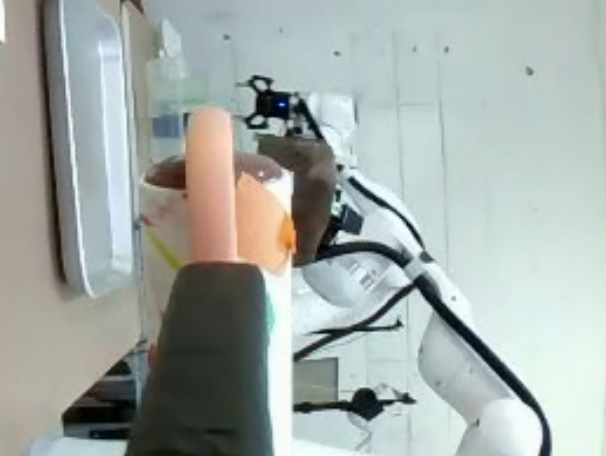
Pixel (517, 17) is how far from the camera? Roughly 3.97m.
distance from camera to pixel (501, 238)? Around 4.00m.
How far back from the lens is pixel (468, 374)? Estimated at 1.23m.
